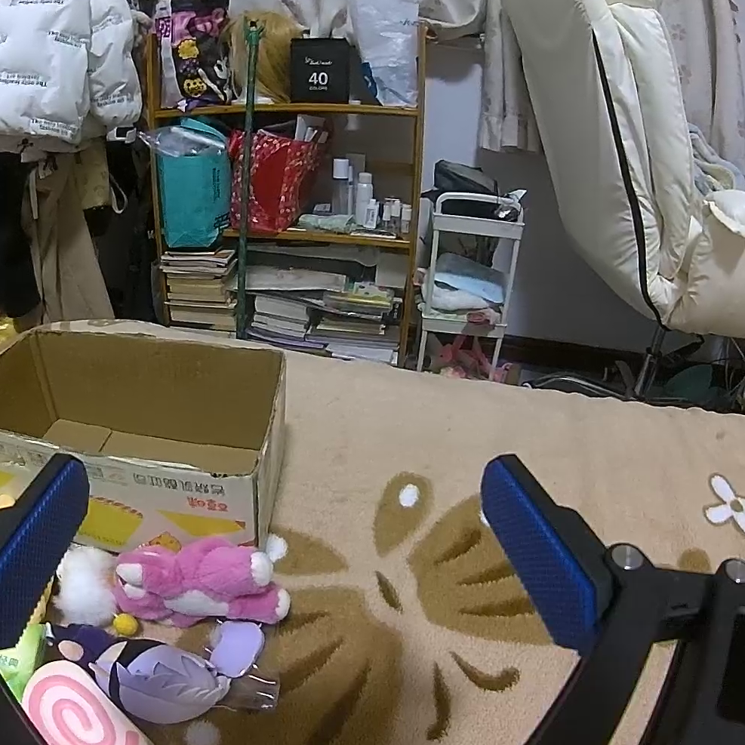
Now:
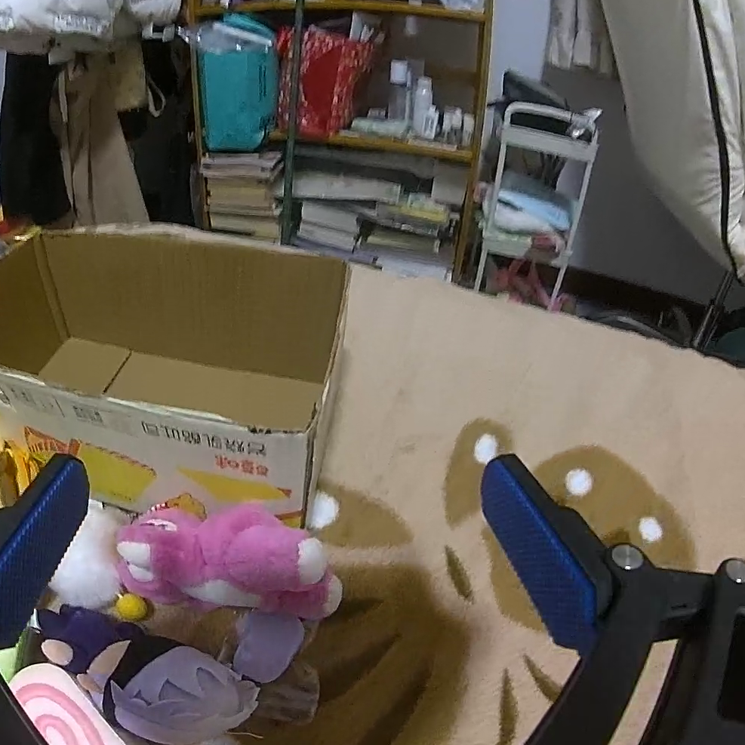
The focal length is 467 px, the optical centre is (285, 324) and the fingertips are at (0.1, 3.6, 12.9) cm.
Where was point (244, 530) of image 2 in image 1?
[211, 551]
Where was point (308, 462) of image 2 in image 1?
[255, 499]
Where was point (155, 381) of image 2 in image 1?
[132, 452]
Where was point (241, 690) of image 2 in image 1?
[217, 677]
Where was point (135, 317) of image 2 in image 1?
[114, 401]
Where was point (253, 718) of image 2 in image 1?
[228, 700]
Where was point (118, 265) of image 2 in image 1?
[101, 359]
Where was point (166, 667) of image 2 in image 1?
[157, 654]
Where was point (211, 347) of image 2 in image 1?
[178, 424]
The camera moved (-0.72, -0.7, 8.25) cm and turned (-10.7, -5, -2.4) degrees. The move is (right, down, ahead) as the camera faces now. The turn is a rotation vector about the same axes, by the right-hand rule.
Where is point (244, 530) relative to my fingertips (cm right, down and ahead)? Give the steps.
Same point in image 1: (211, 551)
Lens distortion: too large to triangulate
Estimated depth ≈ 18.9 cm
Right of the camera ≈ -1.8 cm
Down from the camera ≈ 9.0 cm
Offset = (right, down, depth) − fingertips = (-1.8, 9.0, 18.9) − (0.1, 3.6, 12.9) = (-1.9, 5.4, 6.0) cm
Between the fingers? no
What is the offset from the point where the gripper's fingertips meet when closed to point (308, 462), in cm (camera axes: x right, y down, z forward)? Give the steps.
Same point in image 1: (255, 499)
Lens distortion: too large to triangulate
Estimated depth ≈ 19.3 cm
Right of the camera ≈ 1.0 cm
Down from the camera ≈ 5.9 cm
Offset = (right, down, depth) − fingertips = (1.0, 5.9, 19.3) − (0.1, 3.6, 12.9) = (0.9, 2.3, 6.4) cm
Between the fingers? no
